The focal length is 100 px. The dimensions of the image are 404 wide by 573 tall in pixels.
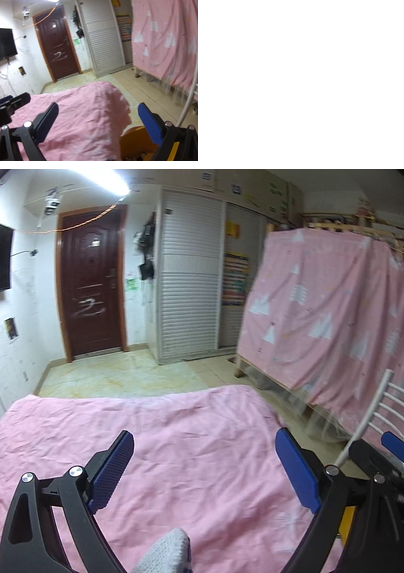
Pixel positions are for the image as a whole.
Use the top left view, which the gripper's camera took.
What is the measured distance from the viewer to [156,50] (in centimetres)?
112.2

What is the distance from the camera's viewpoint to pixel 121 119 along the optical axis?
29.2cm

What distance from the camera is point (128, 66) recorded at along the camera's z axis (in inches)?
92.07

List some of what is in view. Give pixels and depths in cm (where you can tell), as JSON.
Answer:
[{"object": "white metal chair", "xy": [193, 88]}, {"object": "pink-covered table", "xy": [80, 120], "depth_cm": 23.9}, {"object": "yellow trash bin", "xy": [137, 142], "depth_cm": 30.3}]

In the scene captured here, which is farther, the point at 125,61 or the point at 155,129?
the point at 125,61

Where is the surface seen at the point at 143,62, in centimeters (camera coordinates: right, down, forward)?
(72.2, -28.2, 142.7)

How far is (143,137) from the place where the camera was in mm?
291

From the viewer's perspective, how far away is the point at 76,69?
270.9 cm

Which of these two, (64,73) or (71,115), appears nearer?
(71,115)

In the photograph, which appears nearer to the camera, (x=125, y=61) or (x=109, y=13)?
(x=109, y=13)

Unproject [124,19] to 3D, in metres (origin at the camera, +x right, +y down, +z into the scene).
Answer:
(0.598, -1.436, 1.906)

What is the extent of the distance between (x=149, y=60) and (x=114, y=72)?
42.06 inches

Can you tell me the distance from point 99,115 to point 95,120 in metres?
0.02

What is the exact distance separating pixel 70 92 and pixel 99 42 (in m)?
1.80

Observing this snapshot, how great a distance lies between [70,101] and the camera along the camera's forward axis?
1.030 feet

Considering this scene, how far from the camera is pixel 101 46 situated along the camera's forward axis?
2.00 m

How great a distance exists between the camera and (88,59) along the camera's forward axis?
2.64m

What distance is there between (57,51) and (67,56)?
319mm
